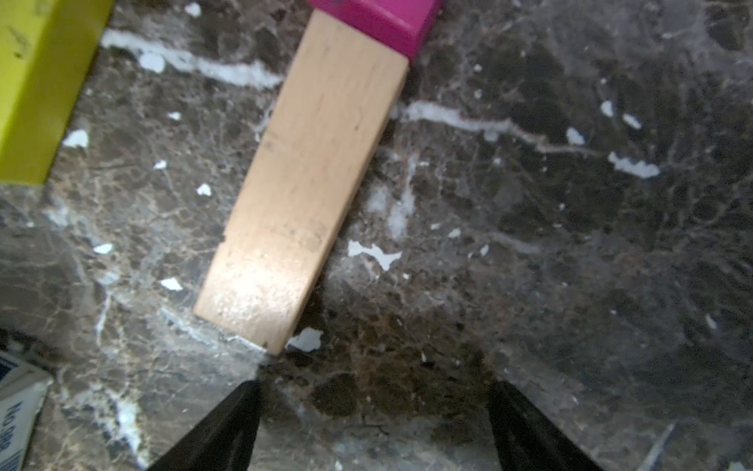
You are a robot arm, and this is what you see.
Question: Is the tan block at 301,183 less than 10cm away from the gripper tips or not? Return a boolean.
Answer: true

Question: Give the depth of the pink block at 378,20 relative to the camera.
Answer: 7.4cm

Question: To line the hand up with the pink block at 378,20, how far left or right, and how far up or down?
Answer: right 0.1cm, up 10.6cm

